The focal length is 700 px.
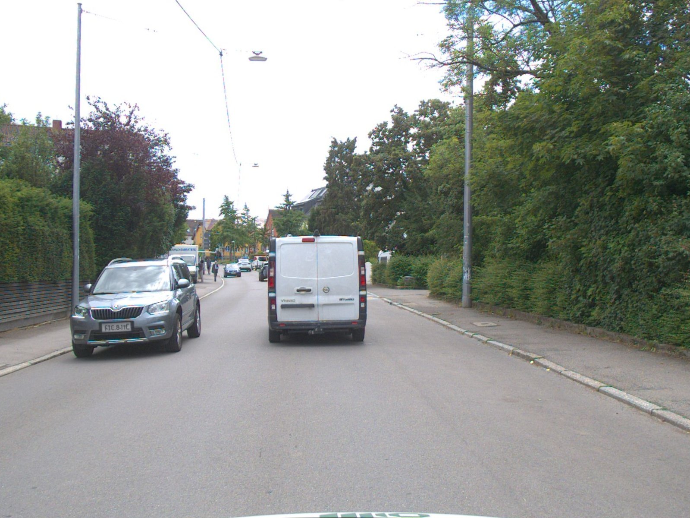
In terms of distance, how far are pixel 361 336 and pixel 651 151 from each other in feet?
19.4

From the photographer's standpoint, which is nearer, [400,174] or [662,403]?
[662,403]

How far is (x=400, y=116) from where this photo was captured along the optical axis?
43.3 metres

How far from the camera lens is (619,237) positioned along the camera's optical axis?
12.9 metres

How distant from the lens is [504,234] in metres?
19.6

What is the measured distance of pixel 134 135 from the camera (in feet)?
78.1

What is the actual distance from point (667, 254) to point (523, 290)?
735 cm

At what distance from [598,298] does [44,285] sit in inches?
506

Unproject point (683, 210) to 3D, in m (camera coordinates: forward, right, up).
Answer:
(11.22, 5.43, 0.73)

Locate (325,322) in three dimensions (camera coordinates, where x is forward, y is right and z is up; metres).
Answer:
(12.30, -0.35, -1.07)

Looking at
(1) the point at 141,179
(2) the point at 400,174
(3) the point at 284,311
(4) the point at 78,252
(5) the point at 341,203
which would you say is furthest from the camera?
(5) the point at 341,203

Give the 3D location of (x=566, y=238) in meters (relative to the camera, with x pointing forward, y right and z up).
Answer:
(14.46, 4.58, 0.40)

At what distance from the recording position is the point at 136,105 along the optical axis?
23.6 meters

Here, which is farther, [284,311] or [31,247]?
[31,247]

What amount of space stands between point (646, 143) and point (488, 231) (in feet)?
39.6

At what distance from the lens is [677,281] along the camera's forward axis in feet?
36.8

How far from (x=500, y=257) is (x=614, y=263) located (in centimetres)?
875

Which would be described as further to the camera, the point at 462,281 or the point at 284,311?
the point at 462,281

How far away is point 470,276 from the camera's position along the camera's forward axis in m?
23.1

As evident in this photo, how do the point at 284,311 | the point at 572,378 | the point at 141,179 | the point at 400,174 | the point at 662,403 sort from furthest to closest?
the point at 400,174 > the point at 141,179 > the point at 284,311 > the point at 572,378 > the point at 662,403

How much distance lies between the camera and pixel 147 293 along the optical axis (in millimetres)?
12560

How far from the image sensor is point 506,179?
20.6m

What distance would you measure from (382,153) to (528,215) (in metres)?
26.6
